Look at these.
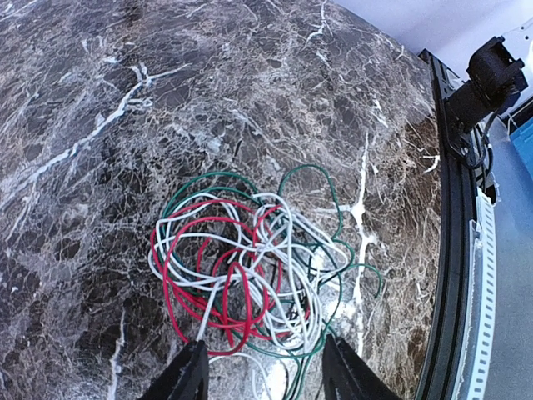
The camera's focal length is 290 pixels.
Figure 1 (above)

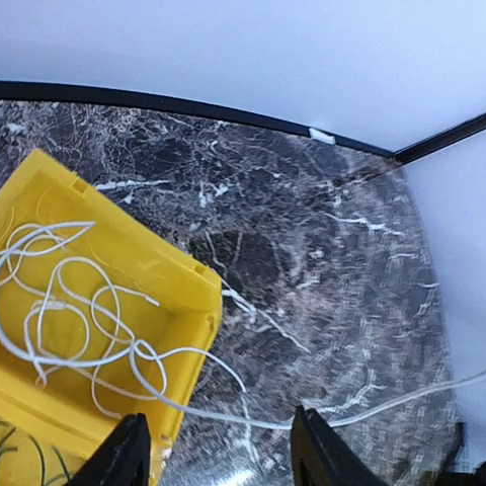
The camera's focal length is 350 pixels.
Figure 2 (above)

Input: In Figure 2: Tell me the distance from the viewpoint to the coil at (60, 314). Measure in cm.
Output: 22.2
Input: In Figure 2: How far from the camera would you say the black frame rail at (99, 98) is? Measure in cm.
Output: 29.5
